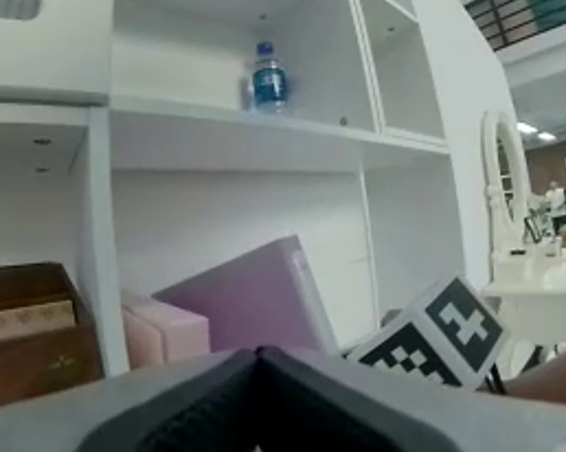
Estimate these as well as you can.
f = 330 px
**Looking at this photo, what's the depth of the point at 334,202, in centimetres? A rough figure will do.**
About 80 cm.

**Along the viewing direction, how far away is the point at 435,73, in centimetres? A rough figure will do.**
Roughly 69 cm from the viewpoint.

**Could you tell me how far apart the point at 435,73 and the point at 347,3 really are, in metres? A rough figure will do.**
Somewhere around 0.32 m.

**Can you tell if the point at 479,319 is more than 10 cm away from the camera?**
yes

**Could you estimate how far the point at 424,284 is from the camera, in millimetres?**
Estimated at 764 mm.

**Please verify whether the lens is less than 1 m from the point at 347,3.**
yes

